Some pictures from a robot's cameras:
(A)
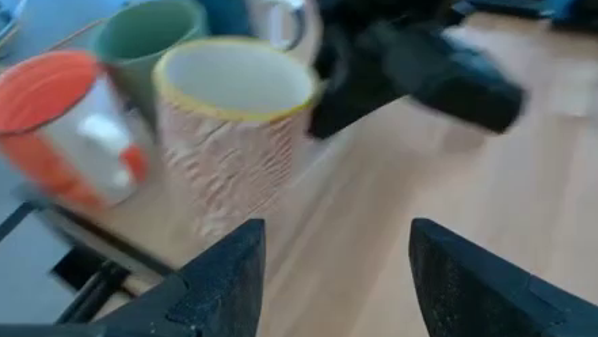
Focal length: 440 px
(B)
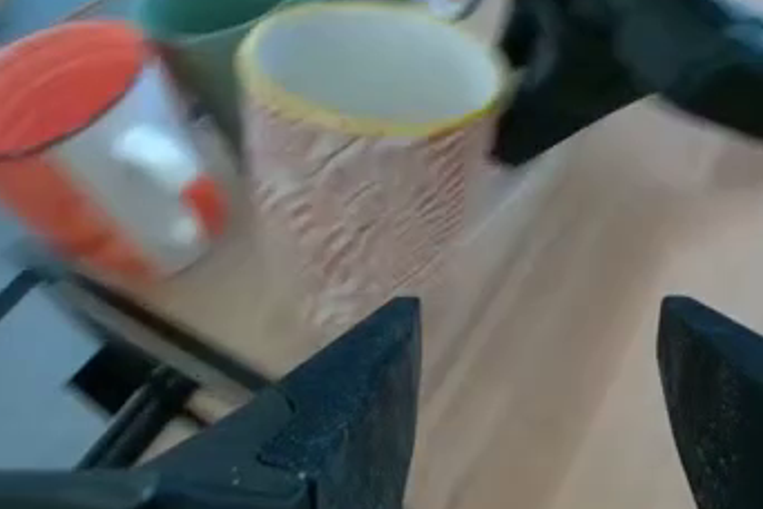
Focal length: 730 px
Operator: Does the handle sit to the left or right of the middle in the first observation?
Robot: left
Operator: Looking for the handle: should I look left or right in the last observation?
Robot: left
